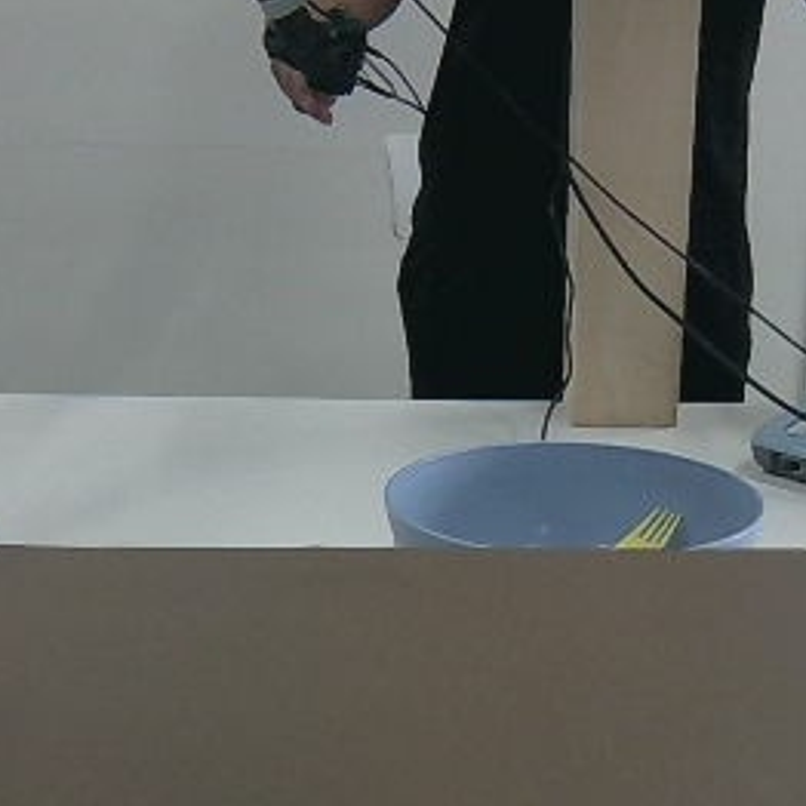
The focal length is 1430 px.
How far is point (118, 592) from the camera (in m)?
0.579
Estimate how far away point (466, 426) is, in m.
1.217
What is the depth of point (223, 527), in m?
0.959
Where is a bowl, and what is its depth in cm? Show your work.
Pixel: (509, 496)
Edge pixels: (386, 496), (758, 496)
Span in the image = 758 - 386 = 372 px
True span: about 19.6 cm
Depth = focal length * true span / span in the image = 1430 * 19.6 / 372 = 75.3 cm
